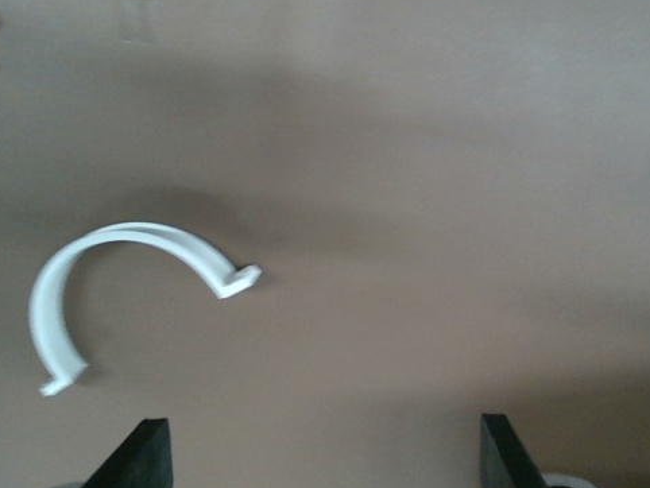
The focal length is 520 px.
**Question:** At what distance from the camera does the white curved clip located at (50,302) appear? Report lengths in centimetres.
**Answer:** 41.8cm.

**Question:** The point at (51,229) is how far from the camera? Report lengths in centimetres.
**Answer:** That's 40.9cm.

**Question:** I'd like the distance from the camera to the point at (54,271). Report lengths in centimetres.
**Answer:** Its depth is about 40.4cm.

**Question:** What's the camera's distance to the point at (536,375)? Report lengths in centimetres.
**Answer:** Maybe 41.7cm.

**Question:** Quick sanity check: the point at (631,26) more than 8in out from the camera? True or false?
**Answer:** true

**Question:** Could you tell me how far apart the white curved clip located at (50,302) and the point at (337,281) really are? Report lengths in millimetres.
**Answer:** Estimated: 223mm.

